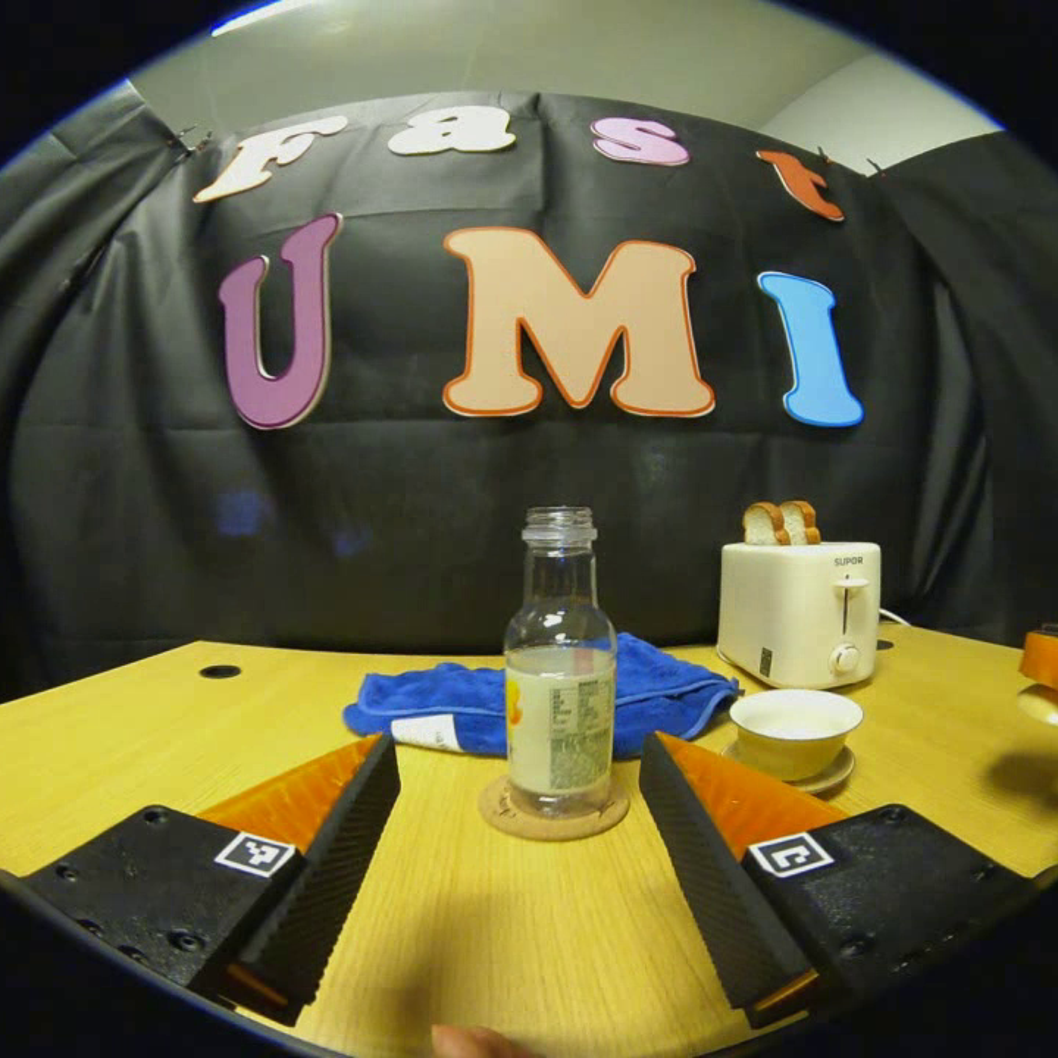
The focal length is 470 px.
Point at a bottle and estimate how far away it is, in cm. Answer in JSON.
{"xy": [559, 637], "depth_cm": 21.8}
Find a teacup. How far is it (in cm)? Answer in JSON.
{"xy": [794, 725], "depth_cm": 24.1}
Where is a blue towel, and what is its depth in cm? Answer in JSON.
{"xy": [435, 707], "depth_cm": 35.2}
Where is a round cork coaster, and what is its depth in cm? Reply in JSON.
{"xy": [506, 817], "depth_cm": 22.9}
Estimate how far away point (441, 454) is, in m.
0.556
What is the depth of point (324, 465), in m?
0.552
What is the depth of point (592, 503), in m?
0.571
